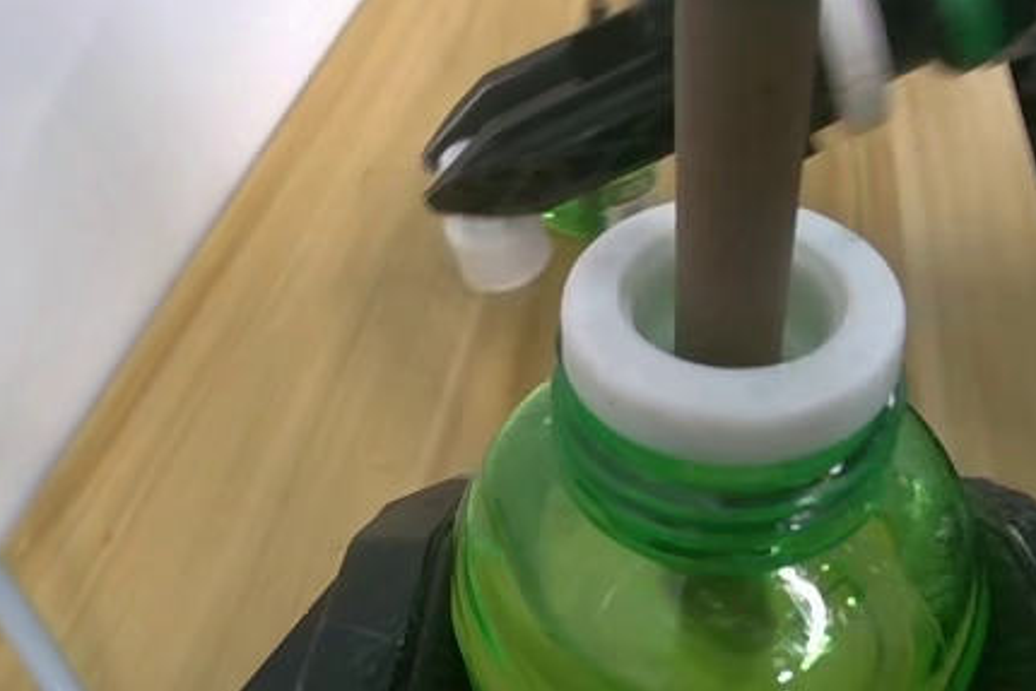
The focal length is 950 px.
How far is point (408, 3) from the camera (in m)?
0.419
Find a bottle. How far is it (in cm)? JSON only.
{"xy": [721, 591], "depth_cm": 6.6}
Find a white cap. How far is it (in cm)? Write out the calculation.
Position in the image: (502, 254)
Edges: (454, 255), (550, 255)
Span in pixels = 550 − 454 = 96 px
Real span ≈ 2.8 cm
Depth = focal length × real span ÷ span in pixels = 950 × 2.8 ÷ 96 = 27.7 cm
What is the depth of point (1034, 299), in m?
0.289
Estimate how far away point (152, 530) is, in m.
0.228
